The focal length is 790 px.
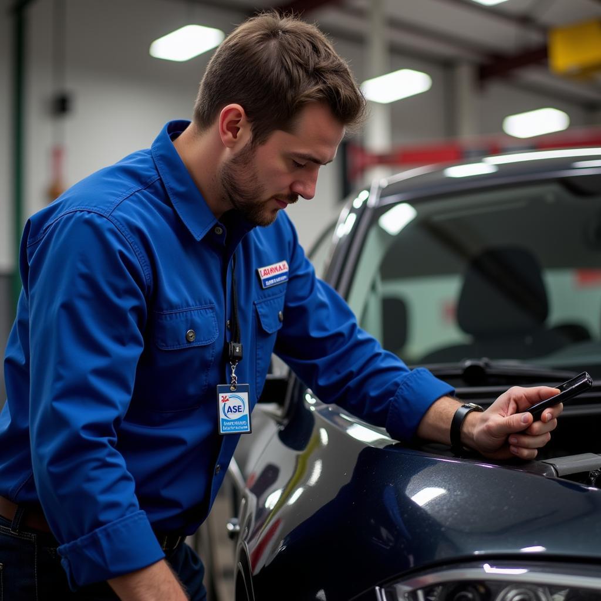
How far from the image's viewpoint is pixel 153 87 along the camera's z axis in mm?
9188

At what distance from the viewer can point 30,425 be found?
42.9 inches

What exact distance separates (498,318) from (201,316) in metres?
1.46

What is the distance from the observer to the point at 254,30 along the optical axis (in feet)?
4.36

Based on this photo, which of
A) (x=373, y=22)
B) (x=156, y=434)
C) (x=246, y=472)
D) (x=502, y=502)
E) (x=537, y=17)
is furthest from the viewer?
(x=537, y=17)

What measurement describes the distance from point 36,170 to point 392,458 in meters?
7.60

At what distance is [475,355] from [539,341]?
1.27 feet

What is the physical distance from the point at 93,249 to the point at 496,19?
11.0 m

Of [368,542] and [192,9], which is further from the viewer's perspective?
[192,9]

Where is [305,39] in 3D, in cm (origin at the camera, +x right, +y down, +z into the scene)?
(1, -44, 133)

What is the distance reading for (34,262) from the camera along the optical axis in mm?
1152

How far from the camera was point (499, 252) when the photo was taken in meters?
2.66

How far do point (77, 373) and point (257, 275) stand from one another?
492 millimetres

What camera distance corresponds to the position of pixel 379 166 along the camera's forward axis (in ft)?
23.1

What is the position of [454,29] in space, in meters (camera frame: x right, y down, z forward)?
(2.21, -3.89, 11.31)

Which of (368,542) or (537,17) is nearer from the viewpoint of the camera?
(368,542)

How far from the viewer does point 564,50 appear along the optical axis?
375 inches

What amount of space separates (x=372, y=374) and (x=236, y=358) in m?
0.32

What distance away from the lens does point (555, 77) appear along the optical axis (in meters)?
13.7

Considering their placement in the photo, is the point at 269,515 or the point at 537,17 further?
the point at 537,17

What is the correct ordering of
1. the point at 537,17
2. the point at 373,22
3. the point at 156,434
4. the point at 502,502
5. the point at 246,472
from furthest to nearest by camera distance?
the point at 537,17 → the point at 373,22 → the point at 246,472 → the point at 156,434 → the point at 502,502

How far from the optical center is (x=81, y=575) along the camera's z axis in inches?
41.5

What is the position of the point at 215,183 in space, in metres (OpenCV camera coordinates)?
(-0.14, -0.20, 1.32)
